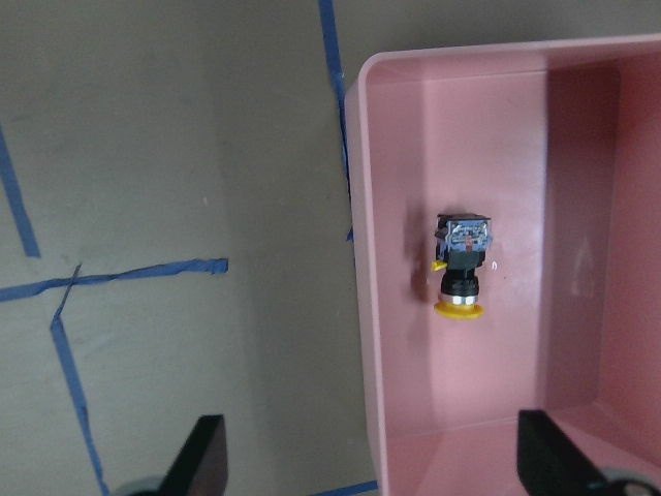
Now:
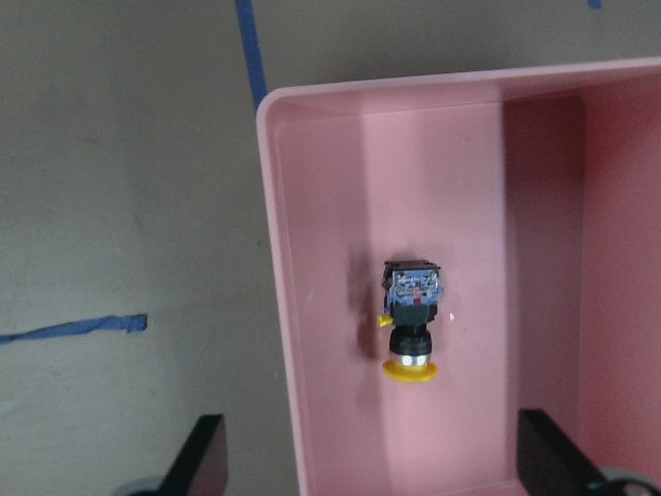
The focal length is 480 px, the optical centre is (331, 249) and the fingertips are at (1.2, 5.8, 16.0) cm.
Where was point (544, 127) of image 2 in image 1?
[582, 94]
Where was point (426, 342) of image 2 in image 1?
[474, 285]
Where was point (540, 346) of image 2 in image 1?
[570, 294]
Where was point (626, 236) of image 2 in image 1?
[652, 194]
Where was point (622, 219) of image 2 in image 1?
[649, 180]
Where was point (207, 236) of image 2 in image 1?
[282, 188]
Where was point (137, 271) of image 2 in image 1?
[221, 219]
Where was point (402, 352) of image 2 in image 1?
[453, 293]
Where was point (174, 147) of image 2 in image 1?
[256, 108]
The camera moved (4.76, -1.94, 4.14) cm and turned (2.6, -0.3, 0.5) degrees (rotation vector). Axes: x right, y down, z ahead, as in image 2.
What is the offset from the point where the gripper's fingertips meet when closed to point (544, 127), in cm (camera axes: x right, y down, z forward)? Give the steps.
In image 1: (582, 94)
Lens distortion: small
Without the rotation = (582, 94) rotated by (-2.6, 0.3, -0.5) degrees = (581, 115)
Shift in x = 581 - 544 = 37 px
Pixels from centre = 581 - 331 = 250 px
Depth = (focal length * move right - pixels from centre * move ahead) / shift = (480 * 4.76 - 250 * 4.14) / 37 = (2284.8 - 1035) / 37 = 1249.8 / 37 = 33.8 cm
Right of the camera = (x - centre x) * depth / focal length = (544 - 331) * 33.8 / 480 = 15.0 cm
Down from the camera = (y - centre y) * depth / focal length = (127 - 249) * 33.8 / 480 = -8.6 cm
From the fingertips = (right, down, depth) - fingertips = (15.0, -8.6, 33.8) - (1.2, 5.8, 16.0) = (13.8, -14.4, 17.8) cm
Between the fingers? no
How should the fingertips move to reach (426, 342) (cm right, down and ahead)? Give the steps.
In image 1: (474, 285)
Lens distortion: small
Without the rotation = (474, 285) rotated by (-2.6, 0.3, -0.5) degrees = (478, 306)
Shift in x = 478 - 426 = 52 px
Pixels from centre = 478 - 331 = 147 px
Depth = (focal length * move right - pixels from centre * move ahead) / shift = (480 * 4.76 - 147 * 4.14) / 52 = (2284.8 - 608.58) / 52 = 1676.22 / 52 = 32.2 cm
Right of the camera = (x - centre x) * depth / focal length = (426 - 331) * 32.2 / 480 = 6.4 cm
Down from the camera = (y - centre y) * depth / focal length = (342 - 249) * 32.2 / 480 = 6.2 cm
From the fingertips = (right, down, depth) - fingertips = (6.4, 6.2, 32.2) - (1.2, 5.8, 16.0) = (5.2, 0.4, 16.2) cm
Between the fingers? no
